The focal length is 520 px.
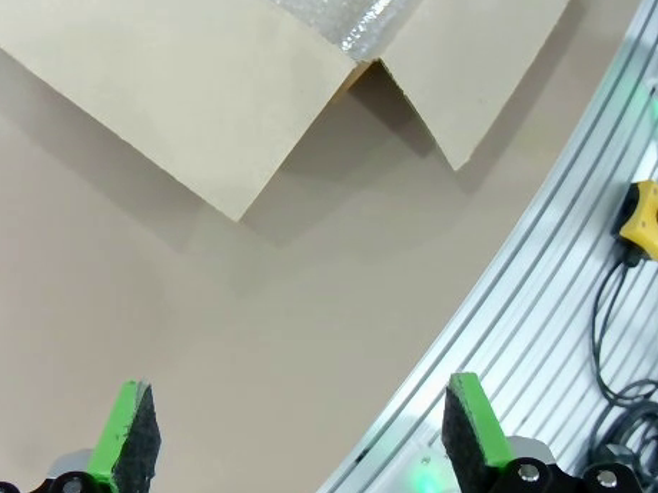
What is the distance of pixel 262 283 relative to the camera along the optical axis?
0.391 meters

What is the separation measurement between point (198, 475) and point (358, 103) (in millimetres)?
327

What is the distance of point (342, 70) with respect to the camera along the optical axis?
29.6cm

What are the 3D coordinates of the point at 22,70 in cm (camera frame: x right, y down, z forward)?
(-24.4, -14.2, 34.9)

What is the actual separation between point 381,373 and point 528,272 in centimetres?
27.7

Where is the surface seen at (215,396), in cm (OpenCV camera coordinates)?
(-8.8, 11.8, 38.7)

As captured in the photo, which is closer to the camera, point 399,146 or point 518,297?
point 399,146

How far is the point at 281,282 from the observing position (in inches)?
15.49

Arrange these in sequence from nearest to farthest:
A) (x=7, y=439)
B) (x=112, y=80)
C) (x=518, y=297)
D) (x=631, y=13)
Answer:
(x=112, y=80) < (x=7, y=439) < (x=631, y=13) < (x=518, y=297)

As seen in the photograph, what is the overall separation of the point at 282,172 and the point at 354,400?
190 mm

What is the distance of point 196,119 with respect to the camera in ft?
1.028

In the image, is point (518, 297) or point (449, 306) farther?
point (518, 297)

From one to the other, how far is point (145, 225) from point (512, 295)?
422 millimetres

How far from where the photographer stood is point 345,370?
1.328ft

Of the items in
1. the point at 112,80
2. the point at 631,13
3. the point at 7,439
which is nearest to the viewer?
the point at 112,80

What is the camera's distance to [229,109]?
310mm

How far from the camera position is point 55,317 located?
0.362m

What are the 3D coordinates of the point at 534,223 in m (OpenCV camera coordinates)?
(0.247, -0.027, 0.592)

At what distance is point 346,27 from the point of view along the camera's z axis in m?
0.385

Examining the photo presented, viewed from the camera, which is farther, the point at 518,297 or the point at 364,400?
the point at 518,297

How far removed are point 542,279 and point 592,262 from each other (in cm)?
8.4

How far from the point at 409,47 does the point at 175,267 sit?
229mm

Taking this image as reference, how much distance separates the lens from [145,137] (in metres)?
0.320
